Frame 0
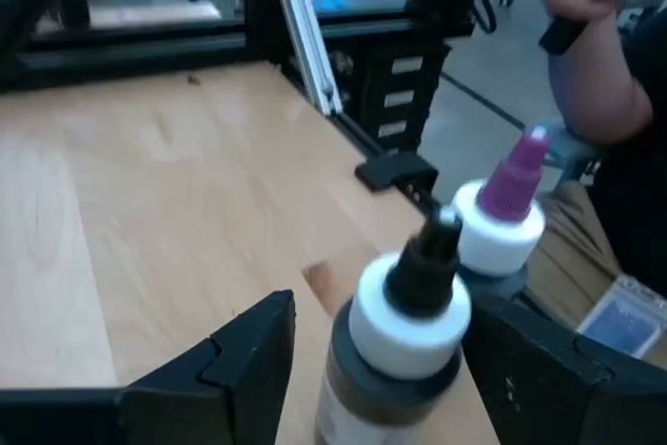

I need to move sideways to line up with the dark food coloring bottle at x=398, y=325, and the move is 0.1 inches right.
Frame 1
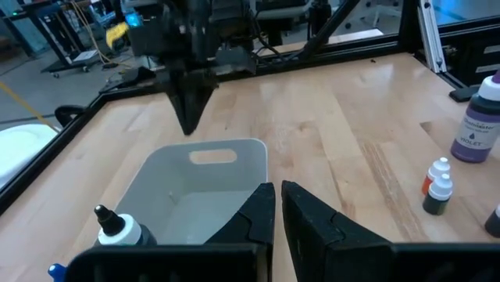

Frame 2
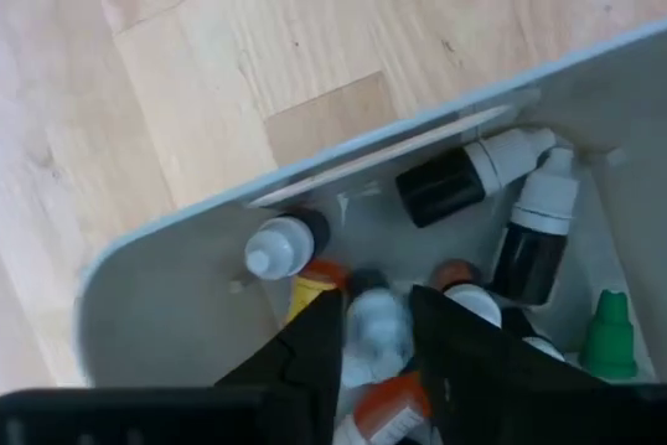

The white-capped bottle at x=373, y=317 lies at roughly 3.9 inches from the camera.
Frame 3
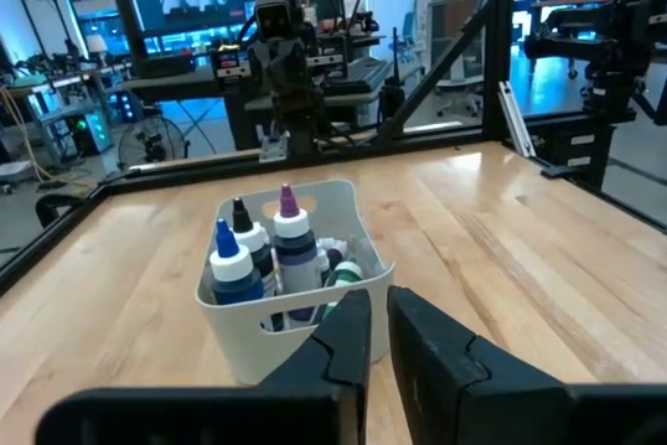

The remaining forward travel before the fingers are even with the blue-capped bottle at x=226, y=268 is 5.6 inches.
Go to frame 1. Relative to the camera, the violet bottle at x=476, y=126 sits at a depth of 10.5 inches.
